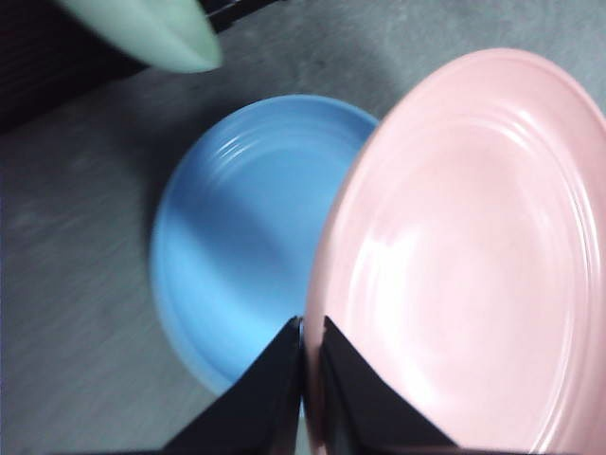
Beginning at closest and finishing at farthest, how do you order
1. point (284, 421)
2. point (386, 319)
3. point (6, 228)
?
point (284, 421)
point (386, 319)
point (6, 228)

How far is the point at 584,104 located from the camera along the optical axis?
187 mm

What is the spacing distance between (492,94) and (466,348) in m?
0.106

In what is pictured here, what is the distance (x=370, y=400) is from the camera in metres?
0.080

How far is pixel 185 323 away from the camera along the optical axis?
10.50 inches

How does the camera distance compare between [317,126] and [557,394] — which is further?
[317,126]

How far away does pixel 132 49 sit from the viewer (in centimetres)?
17.0

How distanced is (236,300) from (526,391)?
6.79 inches

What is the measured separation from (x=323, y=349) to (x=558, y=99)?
0.153m

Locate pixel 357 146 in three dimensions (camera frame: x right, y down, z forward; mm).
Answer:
(35, -60, 316)

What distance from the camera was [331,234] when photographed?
117 mm

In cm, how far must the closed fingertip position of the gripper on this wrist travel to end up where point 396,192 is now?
6.6

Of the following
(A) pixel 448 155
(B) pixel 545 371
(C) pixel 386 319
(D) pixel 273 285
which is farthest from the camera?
(D) pixel 273 285

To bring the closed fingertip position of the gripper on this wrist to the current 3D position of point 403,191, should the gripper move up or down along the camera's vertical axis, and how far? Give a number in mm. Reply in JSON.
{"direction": "up", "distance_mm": 44}

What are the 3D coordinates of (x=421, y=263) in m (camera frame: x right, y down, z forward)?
(0.044, 0.014, 0.169)

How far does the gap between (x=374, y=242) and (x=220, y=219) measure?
0.500 feet

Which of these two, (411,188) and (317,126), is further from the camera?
(317,126)

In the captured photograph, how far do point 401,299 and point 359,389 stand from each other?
0.266 ft

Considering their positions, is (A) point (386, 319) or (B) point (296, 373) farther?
(A) point (386, 319)

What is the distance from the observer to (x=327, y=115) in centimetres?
30.2

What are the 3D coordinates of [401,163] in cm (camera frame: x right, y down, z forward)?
(3.4, -2.4, 16.2)

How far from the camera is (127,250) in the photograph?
0.855 feet

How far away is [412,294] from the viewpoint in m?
0.164

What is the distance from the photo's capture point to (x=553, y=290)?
213 millimetres

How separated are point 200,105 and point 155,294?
0.125m

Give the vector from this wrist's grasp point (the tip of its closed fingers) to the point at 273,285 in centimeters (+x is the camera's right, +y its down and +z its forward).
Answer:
(-2.6, 1.0, 17.0)

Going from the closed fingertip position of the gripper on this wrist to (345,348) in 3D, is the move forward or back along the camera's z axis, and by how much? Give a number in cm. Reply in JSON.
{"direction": "back", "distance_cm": 2.2}
